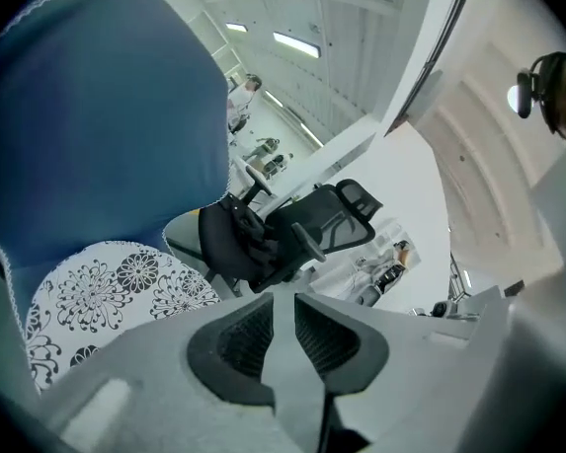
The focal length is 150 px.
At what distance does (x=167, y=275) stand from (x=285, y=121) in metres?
5.948

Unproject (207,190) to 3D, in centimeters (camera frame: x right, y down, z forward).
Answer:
(-16.3, -7.7, 29.8)

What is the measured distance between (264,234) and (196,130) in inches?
21.37

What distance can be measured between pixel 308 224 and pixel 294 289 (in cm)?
126.4

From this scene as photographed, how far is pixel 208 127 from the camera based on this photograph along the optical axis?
0.216 meters

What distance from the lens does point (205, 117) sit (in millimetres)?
200

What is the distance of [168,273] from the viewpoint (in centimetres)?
27.9

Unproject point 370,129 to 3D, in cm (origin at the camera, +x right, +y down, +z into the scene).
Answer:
(124.4, -135.7, 170.7)

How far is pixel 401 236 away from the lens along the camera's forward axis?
2222mm

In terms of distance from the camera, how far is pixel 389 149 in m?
2.364

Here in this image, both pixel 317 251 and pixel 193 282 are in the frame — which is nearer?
pixel 193 282

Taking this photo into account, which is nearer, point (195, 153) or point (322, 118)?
point (195, 153)

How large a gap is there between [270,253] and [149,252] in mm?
477

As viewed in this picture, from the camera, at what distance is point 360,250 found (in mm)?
2364

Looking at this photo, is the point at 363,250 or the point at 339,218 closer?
the point at 339,218

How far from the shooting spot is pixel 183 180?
0.240 meters

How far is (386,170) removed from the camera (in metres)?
2.387

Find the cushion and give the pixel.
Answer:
(103,289)
